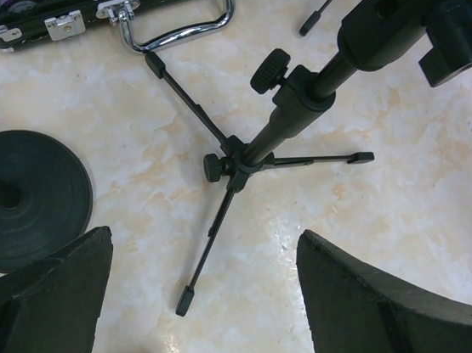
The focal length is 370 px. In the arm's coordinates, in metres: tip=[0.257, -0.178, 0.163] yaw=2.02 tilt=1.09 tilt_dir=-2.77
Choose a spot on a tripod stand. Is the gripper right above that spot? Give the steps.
Tripod stand: pixel (469, 21)
Where the gripper would land: (174, 256)
Offset right in the image: about 0.057 m
Offset up in the image: about 0.049 m
Image right, in the arm's axes = (cos(yaw), sin(yaw)) = (cos(2.02), sin(2.02)) = (-0.434, 0.901)
Image up, in the arm's axes = (-sin(yaw), cos(yaw)) = (-0.901, -0.434)
Move = offset right * image right + offset up * image up = 0.057 * (-0.434, 0.901) + 0.049 * (-0.901, -0.434) = (-0.069, 0.030) m
Target = tip + move = (0.257, -0.178) + (-0.069, 0.030) = (0.188, -0.148) m
Length of the move = sqrt((-0.069)^2 + 0.030^2) = 0.075 m
Lined up (within 0.02 m)? 0.075 >= 0.02, so no
